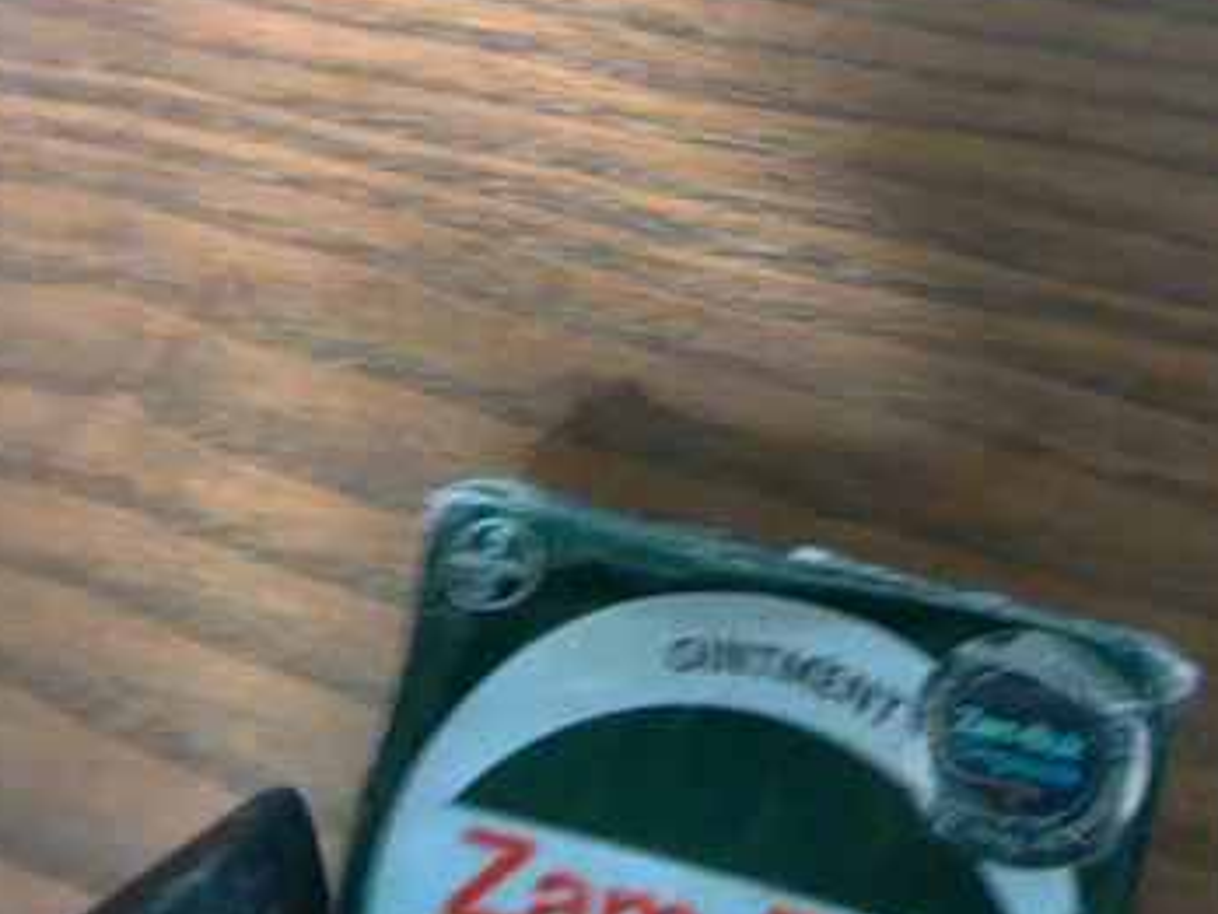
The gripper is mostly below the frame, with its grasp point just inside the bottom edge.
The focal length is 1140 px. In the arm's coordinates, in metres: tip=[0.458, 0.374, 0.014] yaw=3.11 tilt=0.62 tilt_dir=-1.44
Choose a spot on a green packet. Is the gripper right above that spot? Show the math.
Green packet: pixel (771, 768)
Where the gripper would land: (746, 878)
Error right in the picture ≈ 0.004 m
Error up in the picture ≈ 0.009 m
Picture right, in the arm's axes = (cos(yaw), sin(yaw)) = (cos(3.11), sin(3.11)) = (-1.000, 0.032)
Picture up, in the arm's axes = (-sin(yaw), cos(yaw)) = (-0.032, -1.000)
Move = error right · picture right + error up · picture up = 0.004 · (-1.000, 0.032) + 0.009 · (-0.032, -1.000) = (-0.004, -0.009) m
Target = tip + move = (0.458, 0.374) + (-0.004, -0.009) = (0.454, 0.365) m
Length of the move = √((-0.004)² + (-0.009)²) = 0.010 m
Lined up (within 0.02 m)? 0.010 < 0.02, so yes
